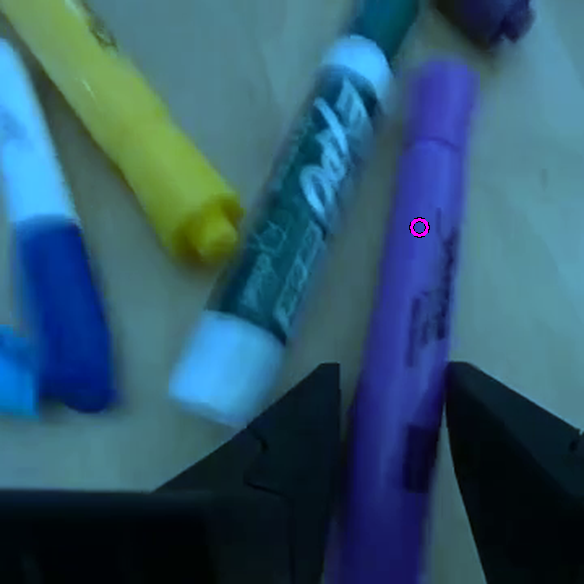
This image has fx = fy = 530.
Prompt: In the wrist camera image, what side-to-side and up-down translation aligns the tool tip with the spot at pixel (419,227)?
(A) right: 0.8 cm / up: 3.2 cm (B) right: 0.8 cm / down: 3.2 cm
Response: (A) right: 0.8 cm / up: 3.2 cm

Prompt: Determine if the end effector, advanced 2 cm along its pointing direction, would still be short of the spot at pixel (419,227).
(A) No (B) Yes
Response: (A) No

